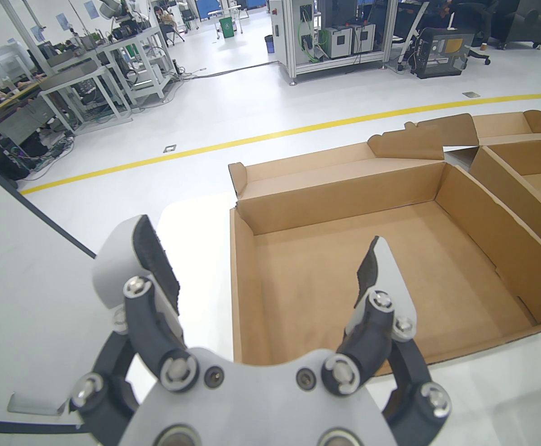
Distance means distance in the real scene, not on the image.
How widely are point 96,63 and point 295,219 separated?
3.962 m

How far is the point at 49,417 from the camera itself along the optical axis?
0.322m

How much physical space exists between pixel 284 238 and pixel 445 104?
249.9 centimetres

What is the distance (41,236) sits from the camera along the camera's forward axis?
401mm

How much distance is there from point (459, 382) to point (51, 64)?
4615 millimetres

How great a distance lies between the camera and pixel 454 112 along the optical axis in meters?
1.838

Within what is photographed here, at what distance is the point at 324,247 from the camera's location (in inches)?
12.55

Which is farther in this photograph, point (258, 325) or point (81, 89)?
point (81, 89)

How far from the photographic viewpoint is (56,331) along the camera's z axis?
38.4 centimetres

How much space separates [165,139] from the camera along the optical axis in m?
2.271

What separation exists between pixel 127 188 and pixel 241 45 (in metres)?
4.339

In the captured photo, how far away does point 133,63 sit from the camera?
3.058 metres

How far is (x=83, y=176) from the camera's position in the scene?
6.803 ft

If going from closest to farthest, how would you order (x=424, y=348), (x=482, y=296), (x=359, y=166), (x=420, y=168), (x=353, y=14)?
(x=424, y=348) → (x=482, y=296) → (x=420, y=168) → (x=359, y=166) → (x=353, y=14)

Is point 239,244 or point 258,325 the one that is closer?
point 258,325

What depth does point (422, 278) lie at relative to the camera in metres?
0.268

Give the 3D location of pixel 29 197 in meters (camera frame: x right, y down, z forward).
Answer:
(-2.587, -0.281, 2.031)

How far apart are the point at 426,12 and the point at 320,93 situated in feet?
5.197

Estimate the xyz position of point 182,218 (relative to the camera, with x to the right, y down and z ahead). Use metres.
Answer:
(-0.170, -0.009, 0.410)

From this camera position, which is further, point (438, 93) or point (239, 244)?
point (438, 93)

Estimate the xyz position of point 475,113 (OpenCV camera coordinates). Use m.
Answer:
(1.756, -0.939, 1.800)

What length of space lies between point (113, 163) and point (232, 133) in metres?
1.298

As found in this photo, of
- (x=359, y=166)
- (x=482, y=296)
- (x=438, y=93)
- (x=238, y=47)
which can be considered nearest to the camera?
(x=482, y=296)
